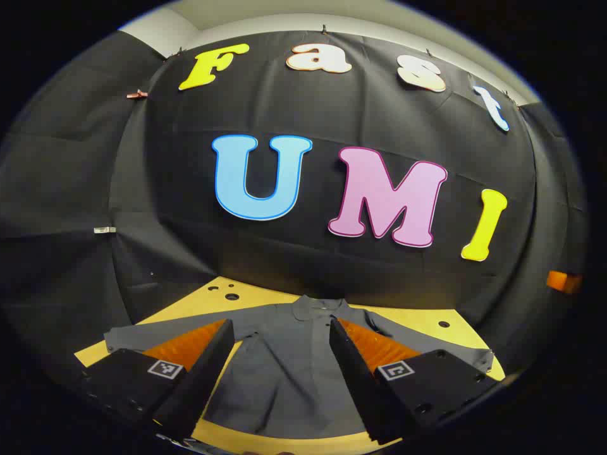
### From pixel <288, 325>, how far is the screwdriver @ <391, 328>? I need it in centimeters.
not in view

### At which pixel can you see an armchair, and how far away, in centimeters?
no armchair in this image

### What's the depth of the yellow tabletop @ <258, 296> in this frame? I need it in centimeters.
68.1 cm

### Which is the more faraway one, pixel <435, 264> or pixel <195, 265>?
pixel <195, 265>

